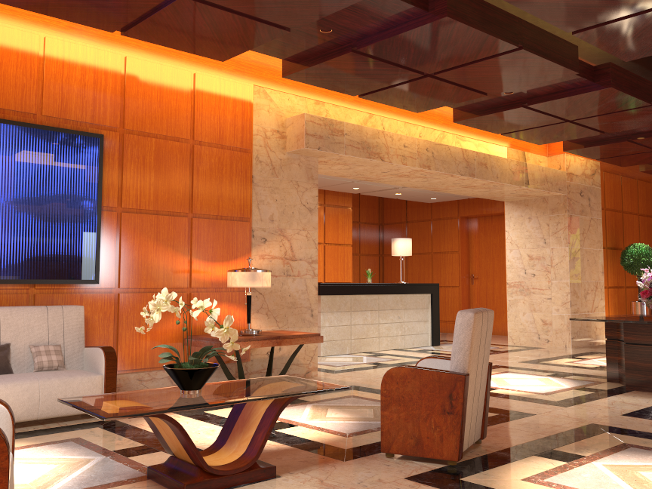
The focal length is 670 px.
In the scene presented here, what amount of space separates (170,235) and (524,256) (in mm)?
7735

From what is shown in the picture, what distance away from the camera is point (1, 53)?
598cm

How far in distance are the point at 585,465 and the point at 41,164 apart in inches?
201

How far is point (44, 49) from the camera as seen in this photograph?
246 inches

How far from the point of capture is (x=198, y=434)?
5107 millimetres

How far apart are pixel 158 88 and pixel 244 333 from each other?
271cm

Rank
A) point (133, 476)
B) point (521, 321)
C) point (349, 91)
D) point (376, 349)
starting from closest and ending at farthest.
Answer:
point (133, 476) → point (349, 91) → point (376, 349) → point (521, 321)

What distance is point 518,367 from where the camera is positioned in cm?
917

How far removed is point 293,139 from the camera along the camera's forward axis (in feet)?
26.5

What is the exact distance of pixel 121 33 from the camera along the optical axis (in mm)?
5750

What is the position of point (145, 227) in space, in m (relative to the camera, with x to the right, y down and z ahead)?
(-1.84, -0.17, 6.84)

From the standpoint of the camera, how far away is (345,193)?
14.1 meters

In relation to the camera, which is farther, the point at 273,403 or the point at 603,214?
the point at 603,214

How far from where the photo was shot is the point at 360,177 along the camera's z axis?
33.1 feet

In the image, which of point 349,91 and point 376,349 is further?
point 376,349

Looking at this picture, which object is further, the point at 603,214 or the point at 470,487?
the point at 603,214

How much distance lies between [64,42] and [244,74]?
2090mm

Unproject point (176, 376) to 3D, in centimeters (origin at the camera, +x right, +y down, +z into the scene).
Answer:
(-85, 76, 387)

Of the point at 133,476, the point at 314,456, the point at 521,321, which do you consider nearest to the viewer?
the point at 133,476

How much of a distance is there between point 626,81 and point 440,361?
4.60 meters

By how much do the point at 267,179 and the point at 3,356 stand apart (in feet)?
11.6

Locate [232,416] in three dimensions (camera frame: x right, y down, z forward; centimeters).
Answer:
(-60, 109, 429)

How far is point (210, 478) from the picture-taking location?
3711mm
